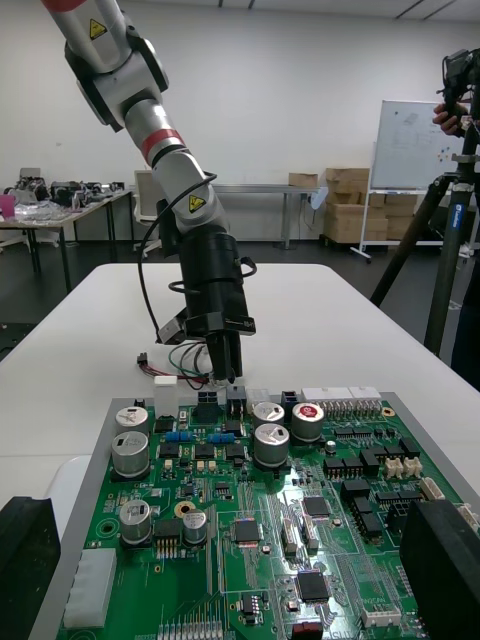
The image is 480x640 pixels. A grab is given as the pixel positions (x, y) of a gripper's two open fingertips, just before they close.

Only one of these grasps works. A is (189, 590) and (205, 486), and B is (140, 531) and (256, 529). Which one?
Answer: A

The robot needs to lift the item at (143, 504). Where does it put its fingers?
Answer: [[100, 530], [226, 527]]

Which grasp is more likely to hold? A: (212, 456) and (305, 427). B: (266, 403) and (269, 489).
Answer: B

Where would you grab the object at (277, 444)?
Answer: [[242, 413], [301, 472]]

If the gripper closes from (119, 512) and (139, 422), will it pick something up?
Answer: No

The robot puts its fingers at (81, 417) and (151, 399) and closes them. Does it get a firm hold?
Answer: No

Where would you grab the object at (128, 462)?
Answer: [[95, 462], [169, 461]]

